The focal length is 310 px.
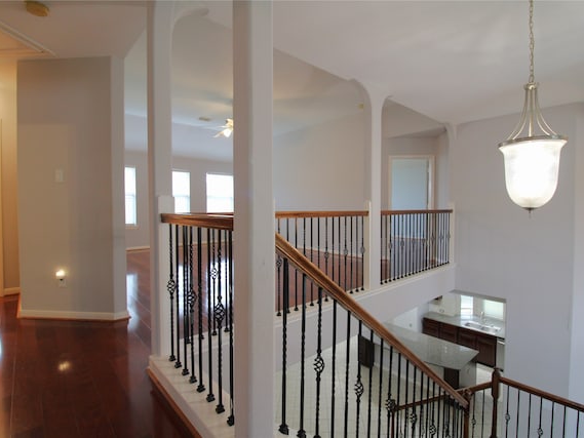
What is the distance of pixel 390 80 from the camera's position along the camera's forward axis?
375cm

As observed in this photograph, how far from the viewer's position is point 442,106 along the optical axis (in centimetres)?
468

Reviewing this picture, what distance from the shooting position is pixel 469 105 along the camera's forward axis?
464 centimetres

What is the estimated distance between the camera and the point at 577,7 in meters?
2.39

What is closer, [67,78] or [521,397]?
[67,78]

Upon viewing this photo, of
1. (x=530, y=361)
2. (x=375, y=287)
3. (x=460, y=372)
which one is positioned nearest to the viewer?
(x=375, y=287)

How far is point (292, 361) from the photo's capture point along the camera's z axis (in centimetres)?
299

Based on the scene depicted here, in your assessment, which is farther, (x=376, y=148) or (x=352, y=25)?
(x=376, y=148)

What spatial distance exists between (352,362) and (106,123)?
7164 millimetres

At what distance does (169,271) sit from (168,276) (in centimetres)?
4

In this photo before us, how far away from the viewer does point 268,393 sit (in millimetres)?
1222

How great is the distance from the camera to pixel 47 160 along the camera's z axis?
9.72 feet

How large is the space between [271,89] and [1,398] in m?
2.31

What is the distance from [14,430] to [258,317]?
4.86 ft

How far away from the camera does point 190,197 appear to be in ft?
26.8

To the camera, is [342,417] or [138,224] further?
[138,224]

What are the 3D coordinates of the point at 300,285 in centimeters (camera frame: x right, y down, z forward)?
(11, 92, 424)

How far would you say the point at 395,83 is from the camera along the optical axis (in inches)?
151

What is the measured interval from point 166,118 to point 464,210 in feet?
17.1

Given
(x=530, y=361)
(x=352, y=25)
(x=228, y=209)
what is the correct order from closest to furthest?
(x=352, y=25)
(x=530, y=361)
(x=228, y=209)

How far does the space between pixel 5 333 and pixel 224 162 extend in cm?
676

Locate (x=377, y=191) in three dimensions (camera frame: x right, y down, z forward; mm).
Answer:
(1089, -355, 3941)

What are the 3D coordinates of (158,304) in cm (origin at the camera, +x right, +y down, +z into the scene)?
(-87, 56, 200)
